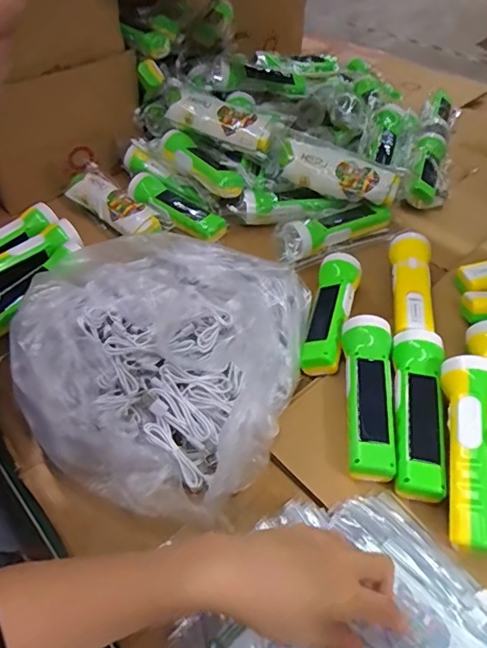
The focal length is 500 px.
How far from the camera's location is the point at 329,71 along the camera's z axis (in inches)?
38.82

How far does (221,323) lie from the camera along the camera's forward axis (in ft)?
1.733

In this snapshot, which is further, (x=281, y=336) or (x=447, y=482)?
(x=281, y=336)

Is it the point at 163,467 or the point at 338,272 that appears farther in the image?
the point at 338,272

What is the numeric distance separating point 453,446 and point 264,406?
0.563ft

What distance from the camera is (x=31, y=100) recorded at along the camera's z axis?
79.1cm

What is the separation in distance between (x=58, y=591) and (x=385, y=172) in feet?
2.093

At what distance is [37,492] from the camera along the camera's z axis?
49.2 cm

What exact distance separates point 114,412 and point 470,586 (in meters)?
0.338

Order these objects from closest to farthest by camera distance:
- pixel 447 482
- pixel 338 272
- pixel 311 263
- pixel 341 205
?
pixel 447 482, pixel 338 272, pixel 311 263, pixel 341 205

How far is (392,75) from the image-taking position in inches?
43.47

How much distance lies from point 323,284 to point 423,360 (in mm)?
162

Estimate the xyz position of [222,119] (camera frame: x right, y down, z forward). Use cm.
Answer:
(-3.3, -32.3, 77.0)

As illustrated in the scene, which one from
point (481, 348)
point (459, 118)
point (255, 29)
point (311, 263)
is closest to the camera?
point (481, 348)

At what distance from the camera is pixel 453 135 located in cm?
96.6

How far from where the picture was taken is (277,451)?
0.480 meters

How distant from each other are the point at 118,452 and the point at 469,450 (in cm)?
31.6

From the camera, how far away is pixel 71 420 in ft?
1.540

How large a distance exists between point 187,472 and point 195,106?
0.581 m

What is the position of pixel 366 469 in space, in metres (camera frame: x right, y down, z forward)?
(0.110, 0.130, 0.447)

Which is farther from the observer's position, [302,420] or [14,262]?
[14,262]

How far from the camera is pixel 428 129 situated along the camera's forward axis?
913 mm

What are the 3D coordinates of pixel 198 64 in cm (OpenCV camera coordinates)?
(-8.2, -47.2, 88.6)
